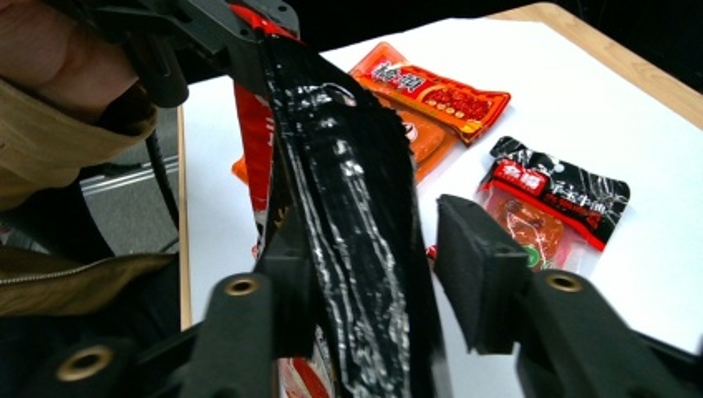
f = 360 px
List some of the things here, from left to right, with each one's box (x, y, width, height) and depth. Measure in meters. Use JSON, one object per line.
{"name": "orange snack packet", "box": [232, 156, 17, 28], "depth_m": 0.372}
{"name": "orange snack packet", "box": [350, 41, 161, 105], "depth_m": 0.390}
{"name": "black red snack packet", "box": [478, 136, 152, 136], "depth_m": 0.299}

